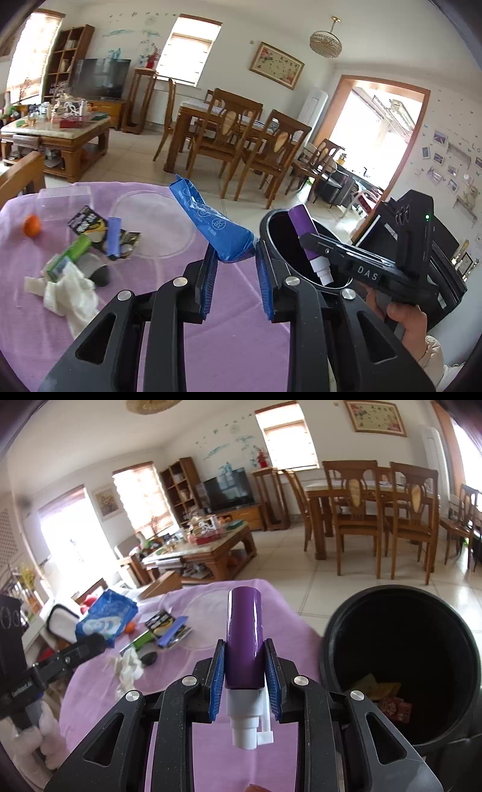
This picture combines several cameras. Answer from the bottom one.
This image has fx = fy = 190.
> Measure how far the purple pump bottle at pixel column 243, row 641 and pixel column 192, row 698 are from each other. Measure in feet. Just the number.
0.2
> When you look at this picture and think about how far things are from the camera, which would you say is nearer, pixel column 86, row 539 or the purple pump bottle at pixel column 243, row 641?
purple pump bottle at pixel column 243, row 641
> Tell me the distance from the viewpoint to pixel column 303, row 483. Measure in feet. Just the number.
8.8
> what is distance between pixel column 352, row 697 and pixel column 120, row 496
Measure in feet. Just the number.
14.0
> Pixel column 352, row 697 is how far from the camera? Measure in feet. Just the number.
0.2
